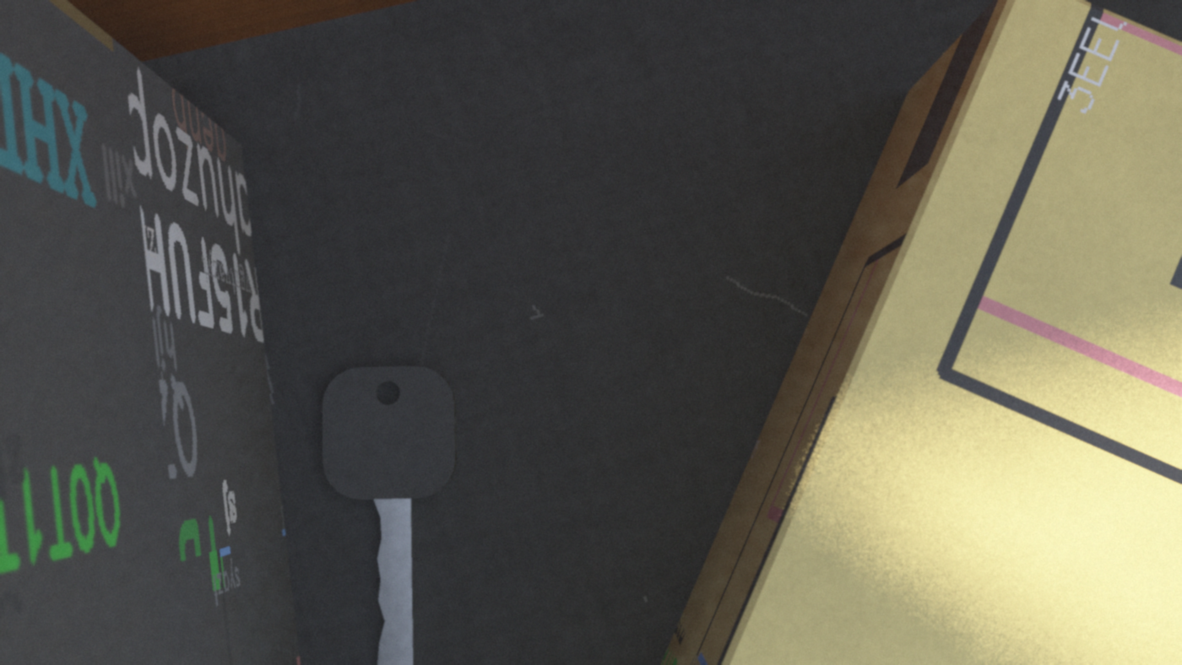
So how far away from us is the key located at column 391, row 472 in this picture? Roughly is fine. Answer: about 242 millimeters
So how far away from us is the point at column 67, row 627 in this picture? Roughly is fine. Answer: about 142 millimeters
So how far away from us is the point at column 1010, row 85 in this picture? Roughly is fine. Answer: about 183 millimeters
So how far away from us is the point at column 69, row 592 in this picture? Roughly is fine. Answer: about 143 millimeters
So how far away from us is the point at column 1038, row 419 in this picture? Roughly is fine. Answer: about 180 millimeters
